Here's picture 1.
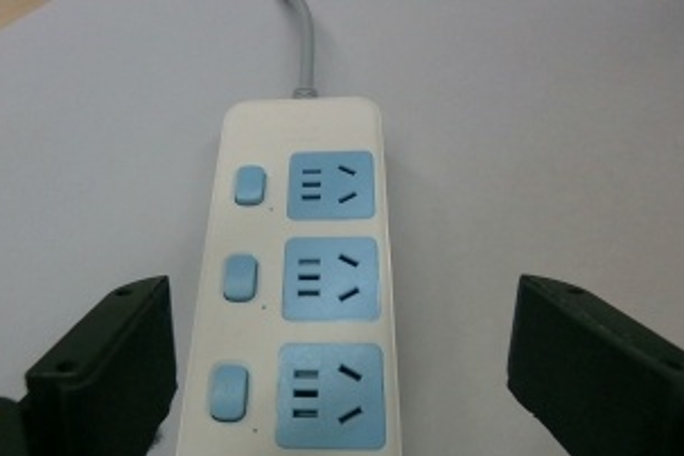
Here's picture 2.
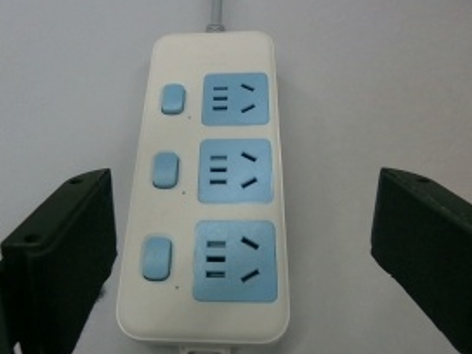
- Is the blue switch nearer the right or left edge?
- Left.
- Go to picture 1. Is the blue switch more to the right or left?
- Left.
